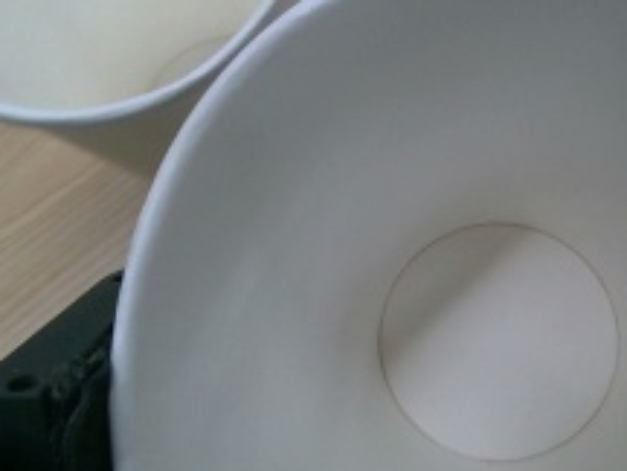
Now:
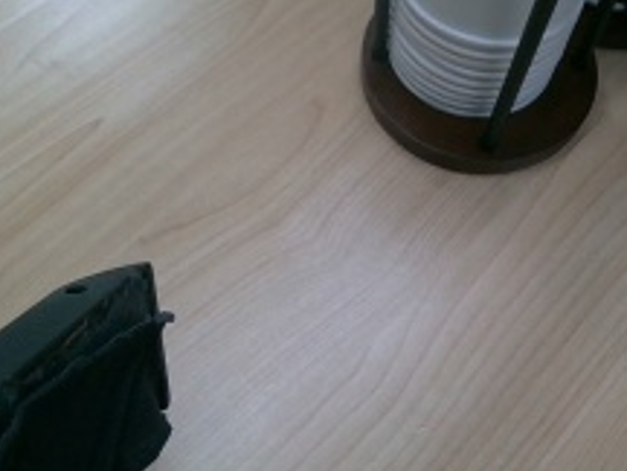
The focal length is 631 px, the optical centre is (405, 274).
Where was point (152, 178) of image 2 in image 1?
out of view
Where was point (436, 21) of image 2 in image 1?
out of view
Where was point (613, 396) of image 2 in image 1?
out of view
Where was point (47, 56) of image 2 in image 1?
out of view
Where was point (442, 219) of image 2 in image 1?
out of view
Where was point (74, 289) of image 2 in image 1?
on the gripper
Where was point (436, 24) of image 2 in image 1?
out of view
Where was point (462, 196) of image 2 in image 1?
out of view
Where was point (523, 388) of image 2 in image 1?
out of view
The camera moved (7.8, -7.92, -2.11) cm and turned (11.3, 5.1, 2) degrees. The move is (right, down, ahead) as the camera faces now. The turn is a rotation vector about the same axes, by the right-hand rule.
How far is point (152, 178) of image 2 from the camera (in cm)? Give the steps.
Match in image 1: out of view, so can't triangulate
Depth by eye ≈ 26.1 cm
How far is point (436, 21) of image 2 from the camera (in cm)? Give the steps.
Match in image 1: out of view, so can't triangulate
Depth by eye ≈ 23.0 cm
